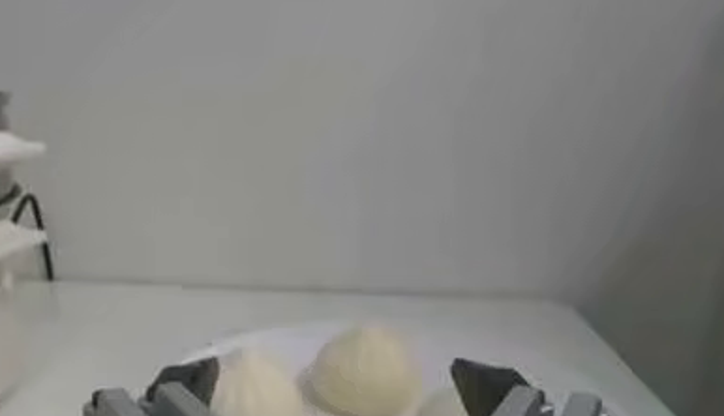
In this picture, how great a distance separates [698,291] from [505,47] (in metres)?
0.325

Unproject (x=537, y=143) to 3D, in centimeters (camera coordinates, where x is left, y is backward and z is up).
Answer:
(-17.4, -63.8, 6.5)

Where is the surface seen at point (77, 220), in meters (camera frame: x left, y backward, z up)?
(0.320, -0.664, -0.013)

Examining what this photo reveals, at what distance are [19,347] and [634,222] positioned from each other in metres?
0.582

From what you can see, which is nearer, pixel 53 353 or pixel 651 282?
pixel 53 353

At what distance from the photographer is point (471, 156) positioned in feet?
2.104

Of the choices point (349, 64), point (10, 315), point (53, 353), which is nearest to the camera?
point (10, 315)

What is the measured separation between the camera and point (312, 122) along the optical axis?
63.6 centimetres

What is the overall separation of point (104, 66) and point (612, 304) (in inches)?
23.42

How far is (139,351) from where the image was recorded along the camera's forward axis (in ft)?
1.715

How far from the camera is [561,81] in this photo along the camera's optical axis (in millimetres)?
625

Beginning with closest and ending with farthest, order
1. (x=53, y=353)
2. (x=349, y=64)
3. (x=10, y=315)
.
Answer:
(x=10, y=315) < (x=53, y=353) < (x=349, y=64)

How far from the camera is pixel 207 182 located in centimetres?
64.9

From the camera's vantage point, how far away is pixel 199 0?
61.7 centimetres

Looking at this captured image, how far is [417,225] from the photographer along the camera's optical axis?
25.83 inches

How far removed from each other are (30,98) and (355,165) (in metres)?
0.360

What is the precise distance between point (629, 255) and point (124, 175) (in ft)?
1.775

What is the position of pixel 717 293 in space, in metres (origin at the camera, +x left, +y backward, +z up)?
(-0.367, -0.666, -0.089)

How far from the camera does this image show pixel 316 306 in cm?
66.4

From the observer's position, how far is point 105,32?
626mm

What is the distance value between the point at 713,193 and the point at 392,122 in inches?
12.96

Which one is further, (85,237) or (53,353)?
(85,237)
